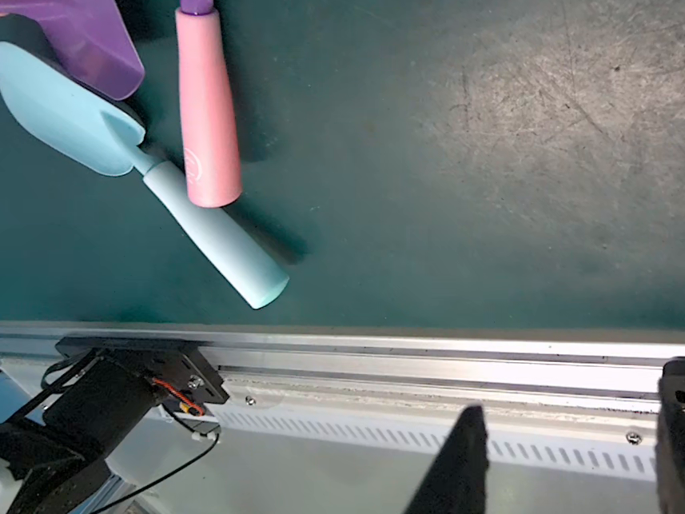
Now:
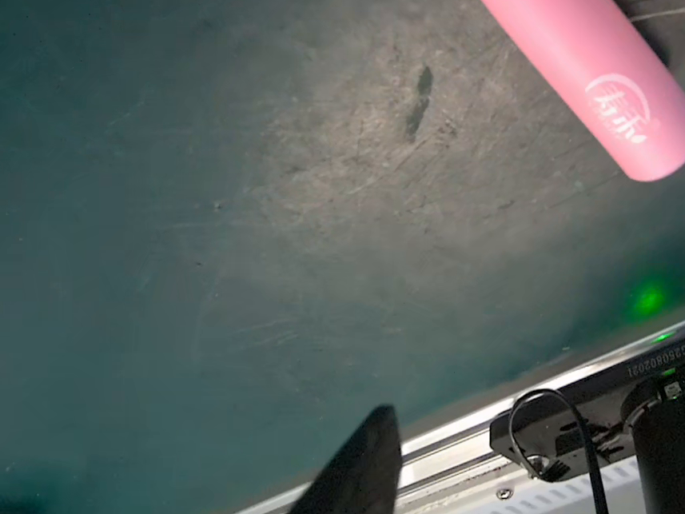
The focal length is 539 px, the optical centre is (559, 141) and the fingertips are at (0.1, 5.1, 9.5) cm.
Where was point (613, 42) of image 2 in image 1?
out of view
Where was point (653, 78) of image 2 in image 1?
out of view
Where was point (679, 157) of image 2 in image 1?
out of view
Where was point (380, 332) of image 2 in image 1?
[648, 228]
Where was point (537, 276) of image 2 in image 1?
out of view
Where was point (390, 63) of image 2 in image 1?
out of view
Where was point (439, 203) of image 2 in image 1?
out of view
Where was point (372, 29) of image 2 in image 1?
out of view
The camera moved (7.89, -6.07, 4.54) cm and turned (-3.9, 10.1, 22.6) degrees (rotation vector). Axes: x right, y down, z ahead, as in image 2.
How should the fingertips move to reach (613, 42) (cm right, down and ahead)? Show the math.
Same point in image 1: out of view, so can't triangulate
Depth ≈ 12.5 cm
Right of the camera ≈ 1.2 cm
Down from the camera ≈ -2.1 cm
Offset = (right, down, depth) − fingertips = (1.2, -2.1, 12.5) − (0.1, 5.1, 9.5) = (1.1, -7.2, 3.0) cm
Is that point where the fingertips would close? no
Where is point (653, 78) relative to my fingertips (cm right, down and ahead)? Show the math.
Same point in image 1: out of view, so can't triangulate
Depth ≈ 13.1 cm
Right of the camera = (x − centre x) × depth / focal length = (653 − 559) × 13.1 / 539 = 2.3 cm
Down from the camera = (y − centre y) × depth / focal length = (78 − 141) × 13.1 / 539 = -1.5 cm
Offset = (right, down, depth) − fingertips = (2.3, -1.5, 13.1) − (0.1, 5.1, 9.5) = (2.2, -6.6, 3.6) cm
Is that point where the fingertips would close? no
